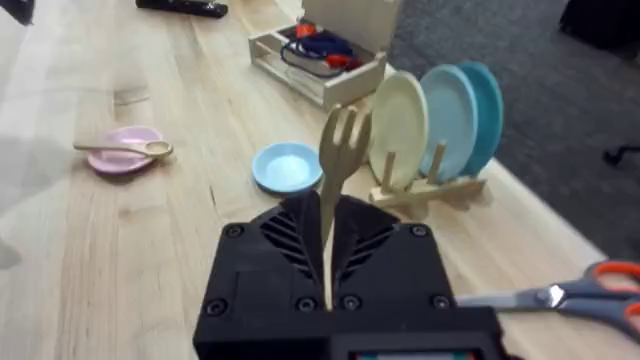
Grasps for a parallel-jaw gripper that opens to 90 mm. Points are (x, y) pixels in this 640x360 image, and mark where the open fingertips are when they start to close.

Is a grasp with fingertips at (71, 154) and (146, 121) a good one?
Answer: No

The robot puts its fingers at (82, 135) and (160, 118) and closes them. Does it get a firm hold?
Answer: No

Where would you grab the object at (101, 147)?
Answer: [[89, 172], [163, 134]]

